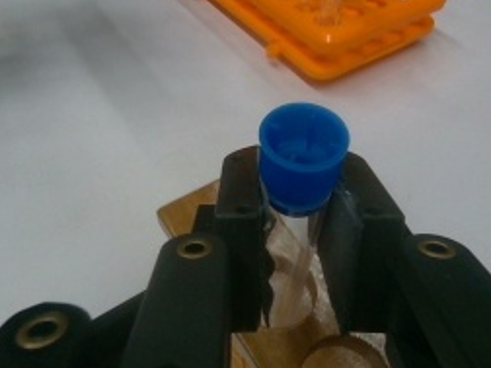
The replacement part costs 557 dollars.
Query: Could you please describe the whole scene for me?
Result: A black gripper holds a clear tube with a bright blue cap above a flat brown piece with round holes or recesses. An orange plastic item with holes in it sits near the top of the view, and everything rests on a pale, whitish surface.
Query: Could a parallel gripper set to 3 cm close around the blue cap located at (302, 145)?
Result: Yep
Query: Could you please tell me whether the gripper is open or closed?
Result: The gripper is closed around an object.
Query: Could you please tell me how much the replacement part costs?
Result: 557 dollars
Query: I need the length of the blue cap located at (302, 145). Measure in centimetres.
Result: 2.2 cm
